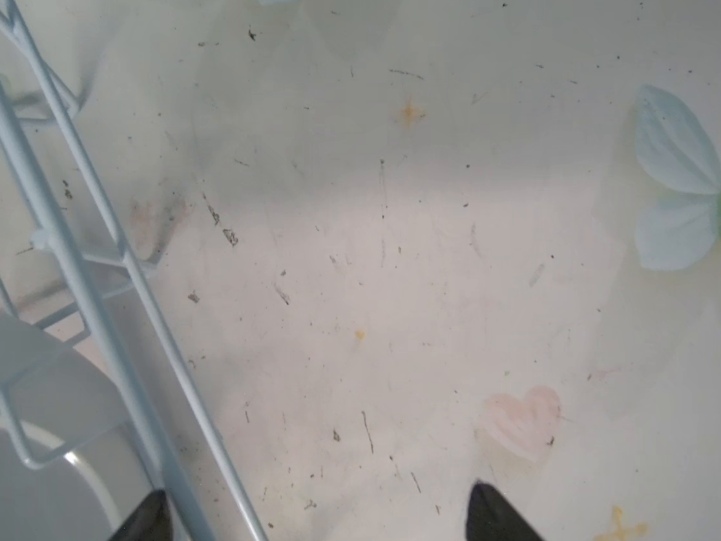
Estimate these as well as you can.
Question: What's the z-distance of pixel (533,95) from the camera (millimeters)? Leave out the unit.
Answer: 220

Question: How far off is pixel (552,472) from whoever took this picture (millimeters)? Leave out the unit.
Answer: 218

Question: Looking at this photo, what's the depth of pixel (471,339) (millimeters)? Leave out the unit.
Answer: 215

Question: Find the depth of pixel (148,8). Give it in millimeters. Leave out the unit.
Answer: 200

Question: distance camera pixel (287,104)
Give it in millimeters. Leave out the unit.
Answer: 207

